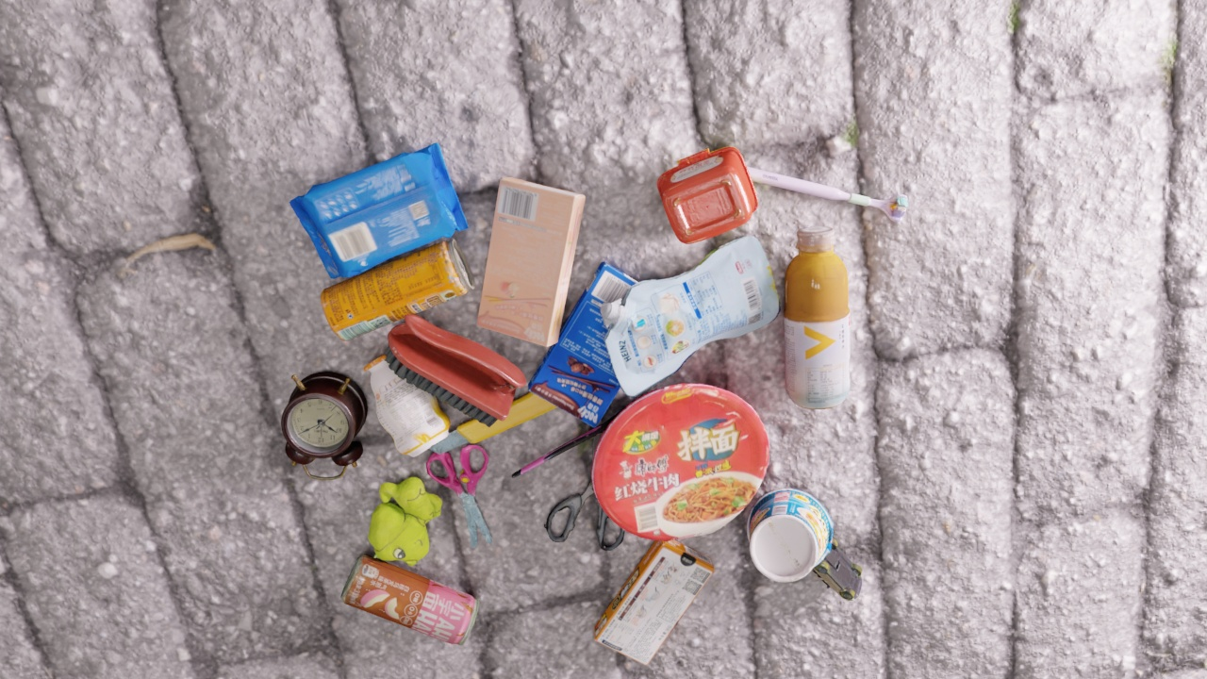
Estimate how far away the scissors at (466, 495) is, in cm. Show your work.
Edge pixels: (468, 444), (472, 548)
Physical span parallel to the image plane ≈ 11.7 cm
Span in pixels = √((472 − 468)² + (548 − 444)²) = 104 px
Focal length ≈ 870 px
Distance = focal length × physical span / span in pixels = 870 × 11.7 / 104 = 97.9 cm
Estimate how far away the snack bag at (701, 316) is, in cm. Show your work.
Edge pixels: (608, 354), (770, 266)
Physical span parallel to the image plane ≈ 19.1 cm
Span in pixels = √((770 − 608)² + (354 − 266)²) = 184 px
Distance = focal length × physical span / span in pixels = 870 × 19.1 / 184 = 90.3 cm
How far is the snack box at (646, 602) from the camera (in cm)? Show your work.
Edge pixels: (689, 548), (616, 652)
Physical span parallel to the image plane ≈ 15.0 cm
Span in pixels = √((689 − 616)² + (652 − 548)²) = 127 px
Distance = focal length × physical span / span in pixels = 870 × 15.0 / 127 = 102.8 cm
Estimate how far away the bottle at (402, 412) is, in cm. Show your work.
Edge pixels: (373, 359), (430, 447)
Physical span parallel to the image plane ≈ 11.0 cm
Span in pixels = √((430 − 373)² + (447 − 359)²) = 105 px
Distance = focal length × physical span / span in pixels = 870 × 11.0 / 105 = 91.1 cm
